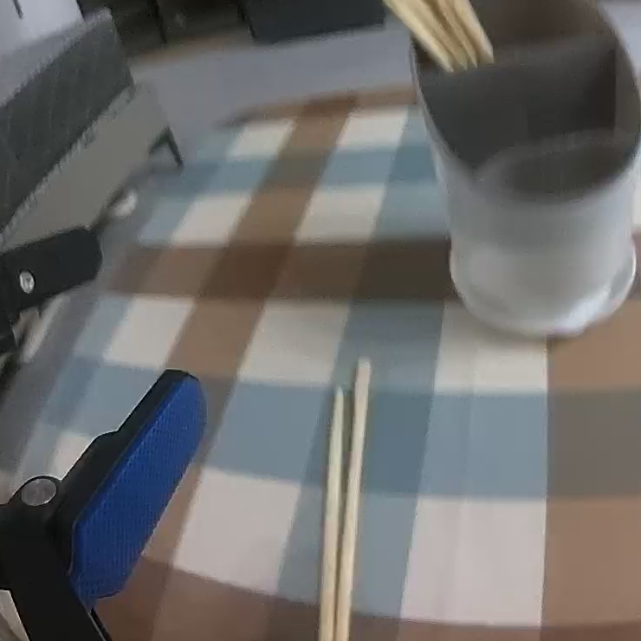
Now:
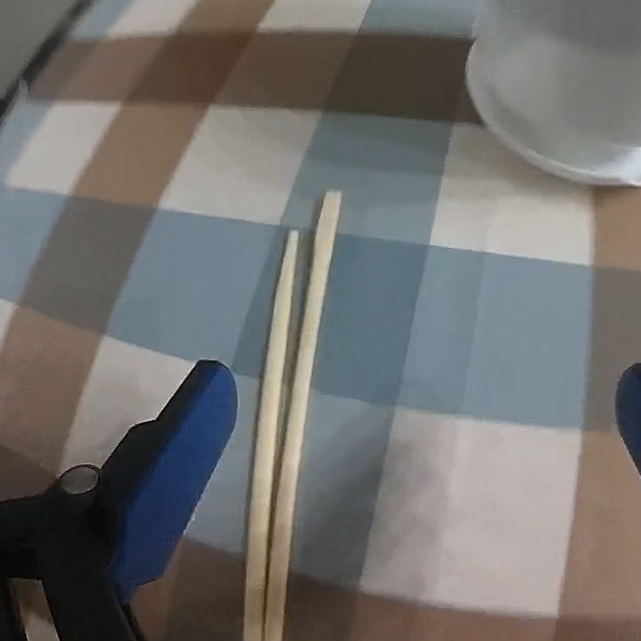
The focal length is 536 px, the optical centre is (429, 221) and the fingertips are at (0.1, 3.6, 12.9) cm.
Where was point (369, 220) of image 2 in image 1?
[390, 378]
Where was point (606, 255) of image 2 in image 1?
[558, 385]
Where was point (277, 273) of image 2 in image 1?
[330, 418]
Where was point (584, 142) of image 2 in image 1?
[536, 305]
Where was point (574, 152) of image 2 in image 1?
[531, 313]
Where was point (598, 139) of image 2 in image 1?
[545, 302]
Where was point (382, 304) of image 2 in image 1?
[404, 433]
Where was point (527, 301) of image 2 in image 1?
[503, 421]
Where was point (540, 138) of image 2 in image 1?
[506, 305]
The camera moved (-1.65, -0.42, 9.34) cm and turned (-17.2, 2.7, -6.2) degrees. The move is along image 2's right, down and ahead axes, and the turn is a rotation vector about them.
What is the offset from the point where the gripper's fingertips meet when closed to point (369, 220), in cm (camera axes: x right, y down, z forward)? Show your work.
Match in image 1: (390, 378)
Lens distortion: too large to triangulate
Depth by eye ~ 20.7 cm
Right of the camera = (x - centre x) * depth / focal length = (369 - 429) * 20.7 / 536 = -2.3 cm
Down from the camera = (y - centre y) * depth / focal length = (220 - 221) * 20.7 / 536 = 0.0 cm
From the fingertips = (right, down, depth) - fingertips = (-2.3, 0.0, 20.7) - (0.1, 3.6, 12.9) = (-2.4, -3.6, 7.8) cm
If I closed now, would that point be between the fingertips? no
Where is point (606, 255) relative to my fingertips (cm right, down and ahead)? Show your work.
Match in image 1: (558, 385)
Lens distortion: small
Without the rotation = (558, 385) rotated by (17.2, -2.7, 6.2) degrees = (517, 230)
Disparity in x = 517 - 606 = -89 px
Pixels from centre = 517 - 429 = 88 px
Depth = (focal length * move right - pixels from centre * move ahead) / disparity = (536 * (-1.65) - 88 * 9.34) / (-89) = (-884.4 - 821.92) / (-89) = -1706.32 / (-89) = 19.2 cm
Right of the camera ~ 6.6 cm
Down from the camera ~ 1.3 cm
From the fingertips = (right, down, depth) - fingertips = (6.6, 1.3, 19.2) - (0.1, 3.6, 12.9) = (6.5, -2.3, 6.3) cm
If I closed now, would that point be between the fingertips? no
